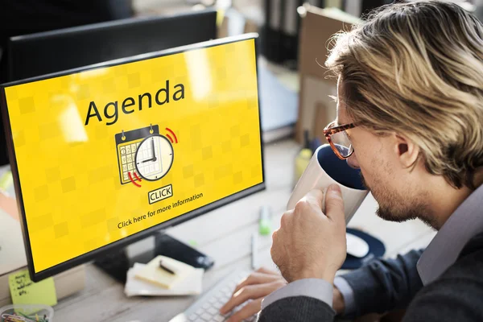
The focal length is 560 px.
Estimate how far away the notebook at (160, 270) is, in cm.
125.4
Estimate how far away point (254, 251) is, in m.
1.382
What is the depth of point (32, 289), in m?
1.136
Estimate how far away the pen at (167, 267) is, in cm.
126.8
